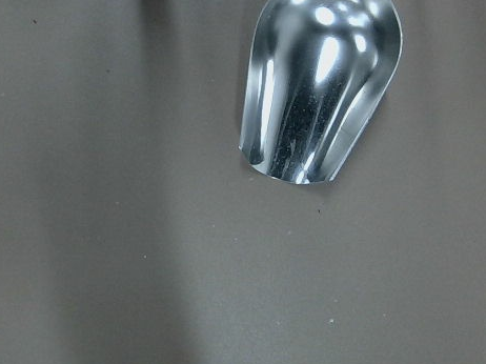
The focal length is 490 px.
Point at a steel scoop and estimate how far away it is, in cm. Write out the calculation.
Position in the image: (324, 78)
Opposite edges: (264, 6), (402, 45)
Size in pixels = √((402 − 264)² + (45 − 6)²) = 143 px
Real size ≈ 9.4 cm
Depth = focal length × real size / size in pixels = 490 × 9.4 / 143 = 32.2 cm
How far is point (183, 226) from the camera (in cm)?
35.2
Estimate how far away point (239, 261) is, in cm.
35.2
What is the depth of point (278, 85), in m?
0.327
